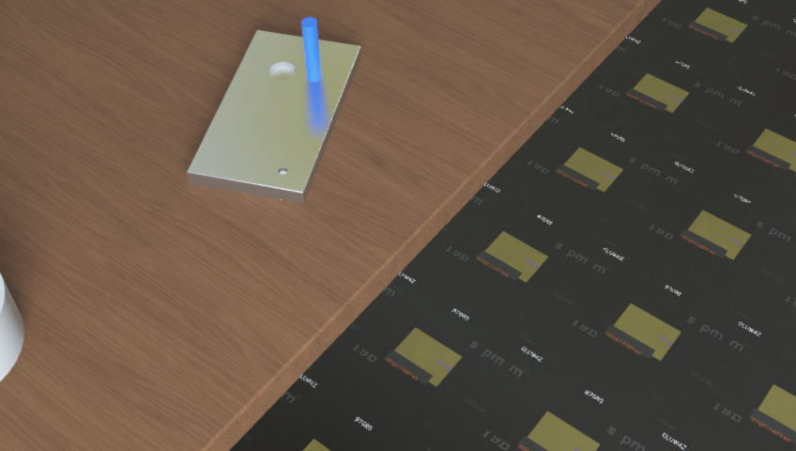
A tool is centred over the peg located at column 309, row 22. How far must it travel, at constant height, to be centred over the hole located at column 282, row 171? around 11.1 centimeters
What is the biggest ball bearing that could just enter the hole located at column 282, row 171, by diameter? around 0.7 centimeters
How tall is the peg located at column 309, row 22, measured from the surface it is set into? around 6.0 centimeters
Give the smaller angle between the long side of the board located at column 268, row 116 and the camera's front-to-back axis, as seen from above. around 14 deg
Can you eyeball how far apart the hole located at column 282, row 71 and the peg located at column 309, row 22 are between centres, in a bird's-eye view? around 2.9 centimeters
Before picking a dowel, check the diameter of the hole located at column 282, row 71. around 2.3 centimeters
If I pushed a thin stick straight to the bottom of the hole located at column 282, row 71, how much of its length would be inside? around 0.5 centimeters
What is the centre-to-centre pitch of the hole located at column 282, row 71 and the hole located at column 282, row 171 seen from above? around 11.8 centimeters
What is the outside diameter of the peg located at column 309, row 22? around 1.3 centimeters
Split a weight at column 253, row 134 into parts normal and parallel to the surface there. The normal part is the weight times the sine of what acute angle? around 90 deg
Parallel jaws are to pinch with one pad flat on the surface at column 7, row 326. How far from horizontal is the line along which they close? around 0 deg
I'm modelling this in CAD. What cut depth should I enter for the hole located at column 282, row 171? around 0.4 centimeters
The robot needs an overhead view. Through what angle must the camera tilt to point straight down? around 40 deg
